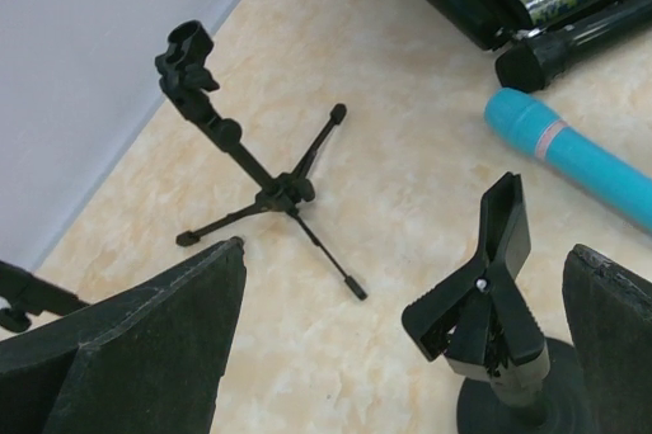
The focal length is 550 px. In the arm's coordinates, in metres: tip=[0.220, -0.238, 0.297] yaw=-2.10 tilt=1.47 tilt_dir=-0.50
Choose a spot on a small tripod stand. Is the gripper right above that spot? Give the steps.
Small tripod stand: pixel (188, 83)
Where the gripper would land: (453, 330)
Gap right in the picture ≈ -0.181 m
Gap up in the picture ≈ 0.203 m
Picture right, in the arm's axes = (cos(yaw), sin(yaw)) = (cos(-2.10), sin(-2.10)) = (-0.505, -0.863)
Picture up, in the arm's axes = (-sin(yaw), cos(yaw)) = (0.863, -0.505)
Move = gap right · picture right + gap up · picture up = -0.181 · (-0.505, -0.863) + 0.203 · (0.863, -0.505) = (0.267, 0.054) m
Goal = tip + move = (0.220, -0.238) + (0.267, 0.054) = (0.487, -0.184) m
Length of the move = √(0.267² + 0.054²) = 0.272 m
Lined up (within 0.02 m)? 0.272 ≥ 0.02, so no
